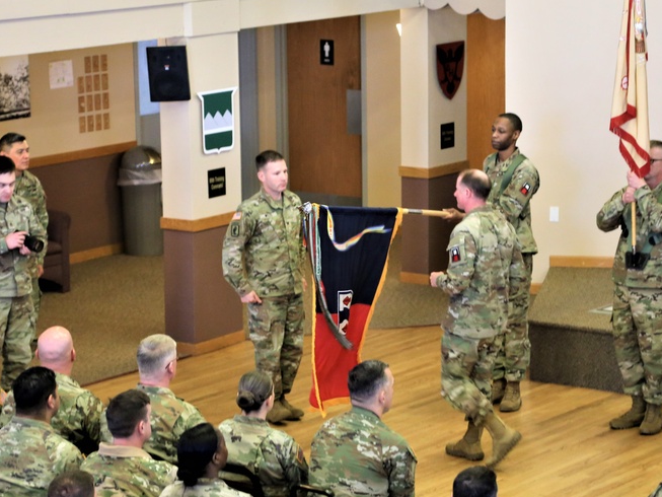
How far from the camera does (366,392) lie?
34.2ft

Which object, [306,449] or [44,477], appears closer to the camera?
[44,477]

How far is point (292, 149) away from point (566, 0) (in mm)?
9317

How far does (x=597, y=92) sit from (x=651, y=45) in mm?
535

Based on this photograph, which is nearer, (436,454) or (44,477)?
(44,477)

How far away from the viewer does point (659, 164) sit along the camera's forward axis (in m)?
15.1

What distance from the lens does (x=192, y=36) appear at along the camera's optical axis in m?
18.1

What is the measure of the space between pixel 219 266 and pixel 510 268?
4451mm

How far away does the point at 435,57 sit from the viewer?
21.7 metres

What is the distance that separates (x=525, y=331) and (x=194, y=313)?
3.46m

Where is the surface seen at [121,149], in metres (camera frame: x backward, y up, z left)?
(-24.33, 0.97, 2.06)

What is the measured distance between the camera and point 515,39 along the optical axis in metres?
18.9

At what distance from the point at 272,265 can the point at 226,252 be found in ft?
1.27

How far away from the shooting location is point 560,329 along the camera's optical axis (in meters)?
16.9

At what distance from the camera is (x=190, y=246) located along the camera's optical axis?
61.0ft

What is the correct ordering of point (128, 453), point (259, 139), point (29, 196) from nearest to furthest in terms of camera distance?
1. point (128, 453)
2. point (29, 196)
3. point (259, 139)

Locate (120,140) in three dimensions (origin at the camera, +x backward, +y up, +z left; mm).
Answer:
(-24327, 1059, 2068)

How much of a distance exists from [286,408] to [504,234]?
2.59m

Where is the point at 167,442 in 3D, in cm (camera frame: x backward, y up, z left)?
(-1101, -86, 73)

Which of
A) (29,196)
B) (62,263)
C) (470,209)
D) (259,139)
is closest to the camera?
(470,209)

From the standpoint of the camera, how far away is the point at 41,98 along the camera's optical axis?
22831mm

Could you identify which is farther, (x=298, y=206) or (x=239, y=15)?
(x=239, y=15)

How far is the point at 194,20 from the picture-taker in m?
18.0
